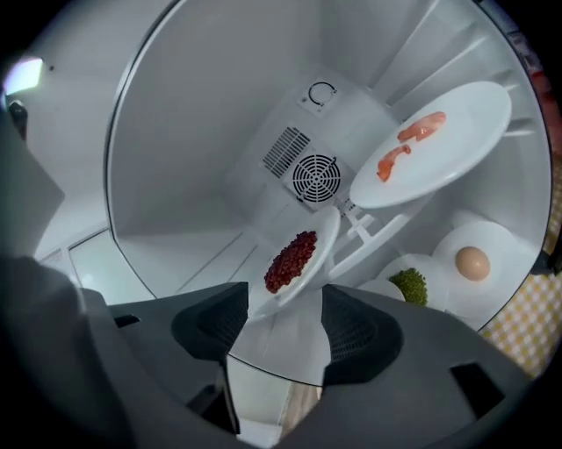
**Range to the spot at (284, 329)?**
16.7 cm

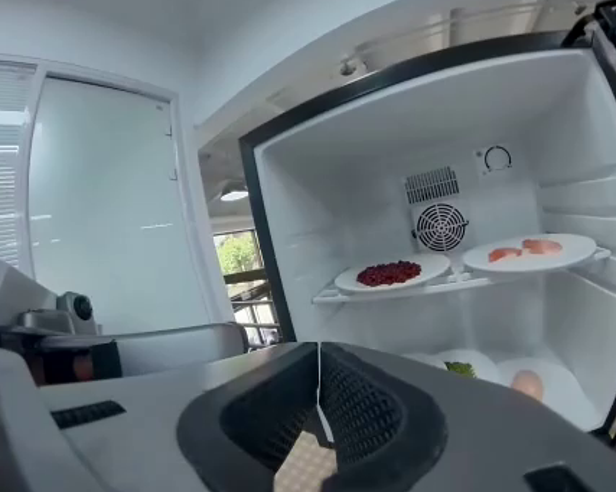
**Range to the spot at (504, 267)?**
16.4 cm

